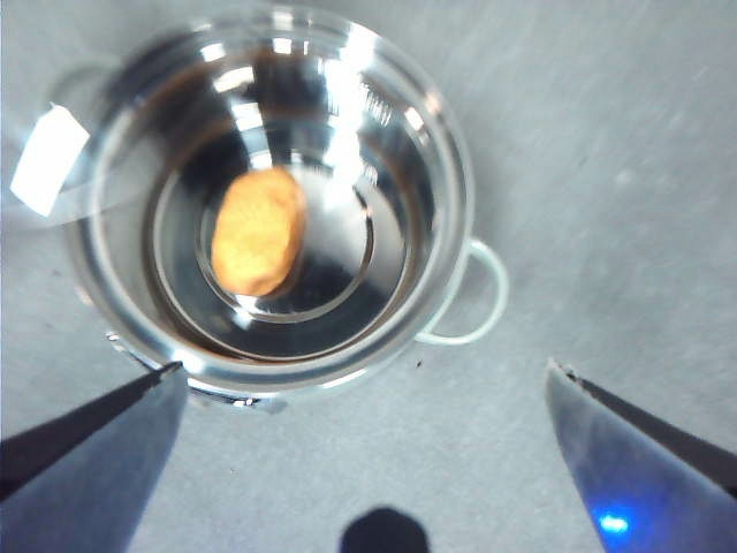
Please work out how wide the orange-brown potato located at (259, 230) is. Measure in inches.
About 2.2 inches
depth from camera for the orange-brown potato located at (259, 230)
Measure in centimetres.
About 32.8 centimetres
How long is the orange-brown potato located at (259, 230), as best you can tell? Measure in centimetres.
About 8.6 centimetres
